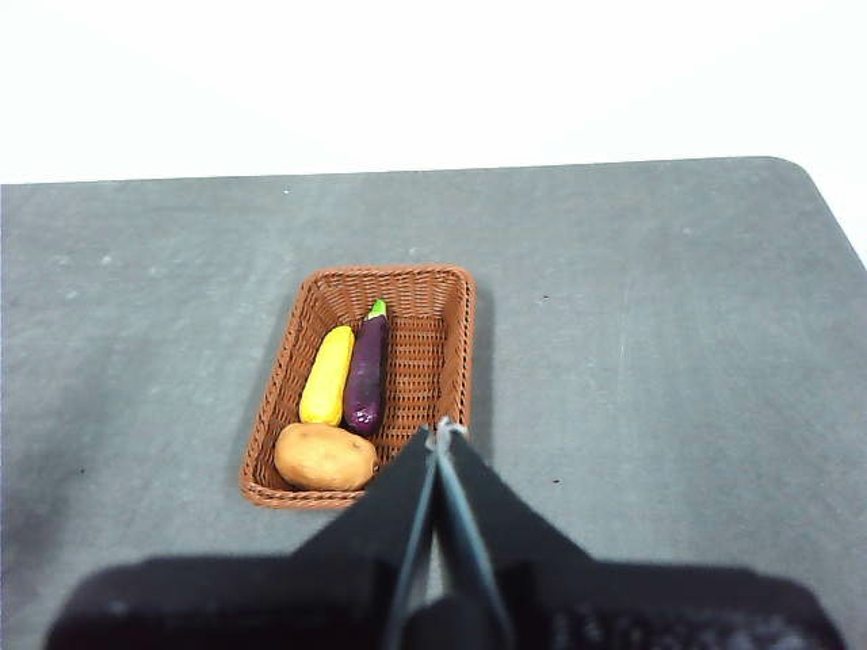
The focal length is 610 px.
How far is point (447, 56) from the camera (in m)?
0.77
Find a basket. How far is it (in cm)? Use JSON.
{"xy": [417, 359], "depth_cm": 65.5}
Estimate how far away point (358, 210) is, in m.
0.85
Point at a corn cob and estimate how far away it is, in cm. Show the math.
Location: (327, 375)
Endpoints: (310, 371), (348, 377)
Span in the image = √((348 - 310)² + (377 - 371)²) = 38 px
Real span ≈ 3.7 cm
Distance from the camera = focal length × real span / span in the image = 610 × 3.7 / 38 = 59.4 cm
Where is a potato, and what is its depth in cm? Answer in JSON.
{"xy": [324, 458], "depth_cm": 51.3}
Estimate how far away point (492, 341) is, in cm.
67.4
